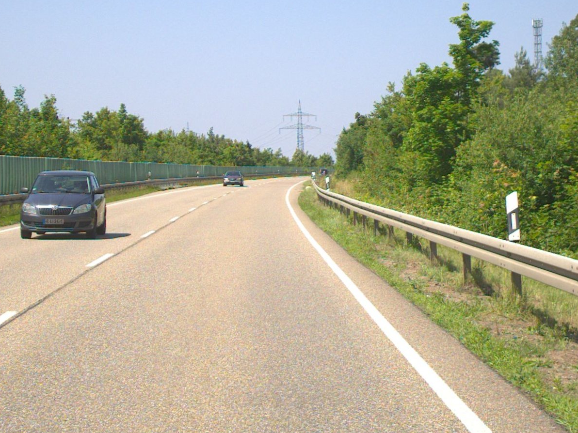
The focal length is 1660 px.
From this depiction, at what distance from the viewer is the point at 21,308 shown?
17.7m

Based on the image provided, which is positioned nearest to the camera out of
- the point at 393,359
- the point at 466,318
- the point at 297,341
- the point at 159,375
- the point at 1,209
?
the point at 159,375

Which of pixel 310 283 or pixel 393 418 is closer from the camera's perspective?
pixel 393 418

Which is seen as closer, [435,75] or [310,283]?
[310,283]

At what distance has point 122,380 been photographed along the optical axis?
11929 mm

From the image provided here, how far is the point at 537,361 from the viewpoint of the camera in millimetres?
13575

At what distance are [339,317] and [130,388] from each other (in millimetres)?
5925

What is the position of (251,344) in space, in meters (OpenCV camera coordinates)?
(-0.32, 1.11, 14.47)

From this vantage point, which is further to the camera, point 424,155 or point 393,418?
point 424,155

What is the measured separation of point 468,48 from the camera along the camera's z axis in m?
52.3

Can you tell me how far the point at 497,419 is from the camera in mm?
10263

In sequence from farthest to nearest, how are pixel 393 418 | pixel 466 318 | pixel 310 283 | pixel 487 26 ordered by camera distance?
pixel 487 26 → pixel 310 283 → pixel 466 318 → pixel 393 418

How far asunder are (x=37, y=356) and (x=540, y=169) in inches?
1003

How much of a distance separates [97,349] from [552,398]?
4306 millimetres

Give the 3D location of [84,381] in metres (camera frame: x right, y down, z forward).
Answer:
(-1.47, 1.18, 11.88)

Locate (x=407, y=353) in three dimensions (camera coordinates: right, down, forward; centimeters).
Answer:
(98, 114, 1388)

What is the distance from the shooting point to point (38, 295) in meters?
19.3

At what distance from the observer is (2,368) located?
1251cm

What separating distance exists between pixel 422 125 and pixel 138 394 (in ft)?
177

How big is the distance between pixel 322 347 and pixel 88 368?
93.8 inches

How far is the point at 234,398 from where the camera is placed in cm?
1103

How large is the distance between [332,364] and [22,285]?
8911mm

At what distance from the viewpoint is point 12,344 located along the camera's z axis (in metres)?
14.2
